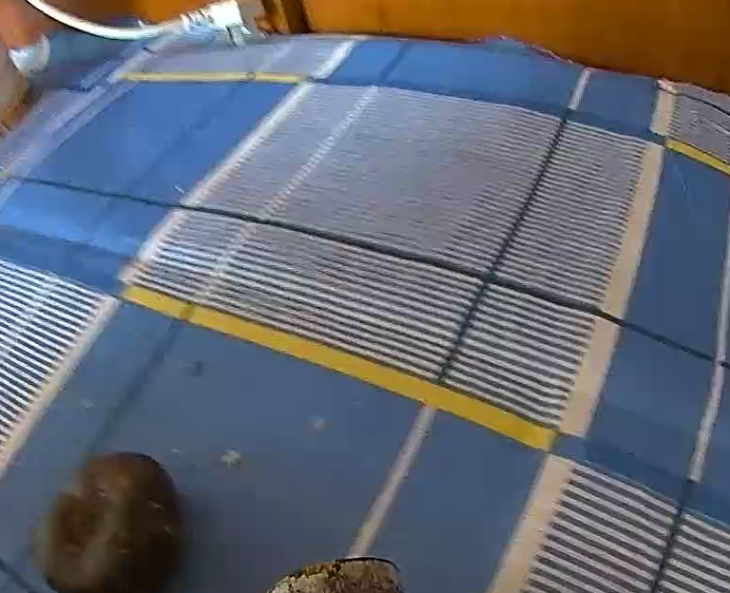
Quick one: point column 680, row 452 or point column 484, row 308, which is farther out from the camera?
point column 484, row 308
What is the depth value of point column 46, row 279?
about 23 cm
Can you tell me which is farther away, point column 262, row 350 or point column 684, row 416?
point column 262, row 350
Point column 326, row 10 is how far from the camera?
about 36 cm
